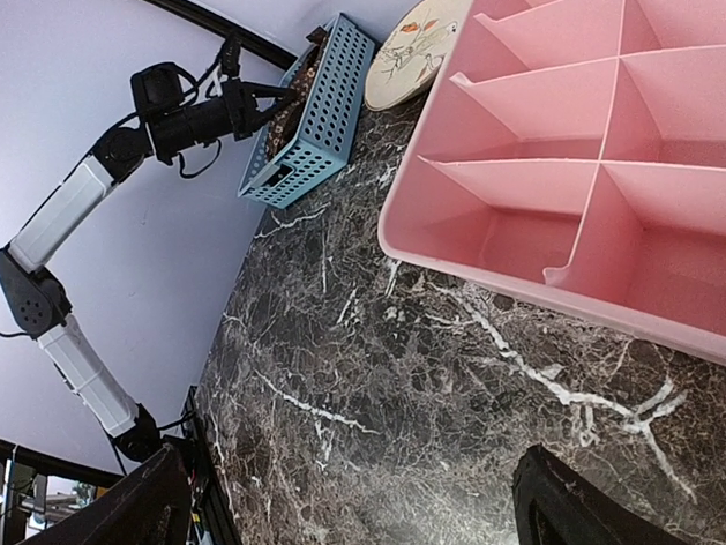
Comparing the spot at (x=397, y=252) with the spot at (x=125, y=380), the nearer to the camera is the spot at (x=397, y=252).
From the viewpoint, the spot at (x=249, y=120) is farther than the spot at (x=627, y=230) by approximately 33 cm.
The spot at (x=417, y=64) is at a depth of 42 cm.
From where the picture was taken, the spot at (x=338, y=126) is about 50 cm away.
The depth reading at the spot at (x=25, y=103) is 51 cm.
